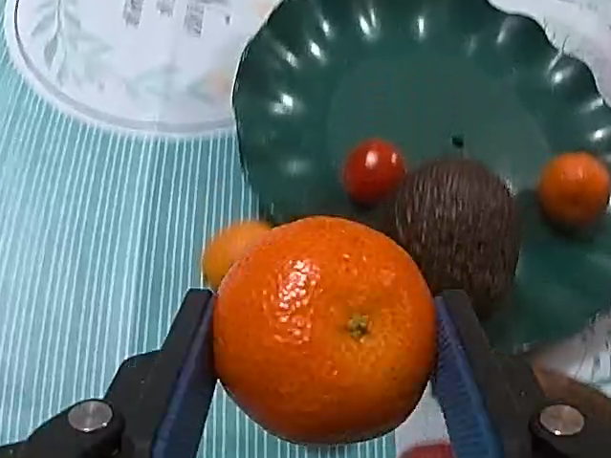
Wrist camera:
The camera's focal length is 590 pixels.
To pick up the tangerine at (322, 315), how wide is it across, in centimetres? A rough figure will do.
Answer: Around 4 centimetres across.
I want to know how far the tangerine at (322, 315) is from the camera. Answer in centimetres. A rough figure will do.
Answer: The camera is 10 centimetres from the tangerine at (322, 315).
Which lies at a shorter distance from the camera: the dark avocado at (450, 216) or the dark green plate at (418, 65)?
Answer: That would be the dark avocado.
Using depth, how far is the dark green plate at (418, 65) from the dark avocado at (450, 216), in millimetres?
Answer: Roughly 144 millimetres.
